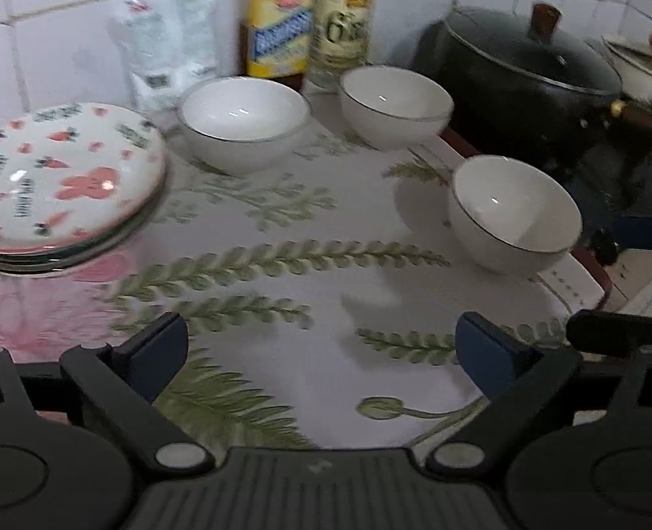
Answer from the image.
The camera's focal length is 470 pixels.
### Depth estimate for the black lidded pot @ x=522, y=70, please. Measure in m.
Around 0.447 m.

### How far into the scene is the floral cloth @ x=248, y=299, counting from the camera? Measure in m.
I'd estimate 0.339 m.

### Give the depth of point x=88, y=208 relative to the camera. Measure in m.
Maybe 0.344 m.

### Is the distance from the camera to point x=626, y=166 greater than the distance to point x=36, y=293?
Yes

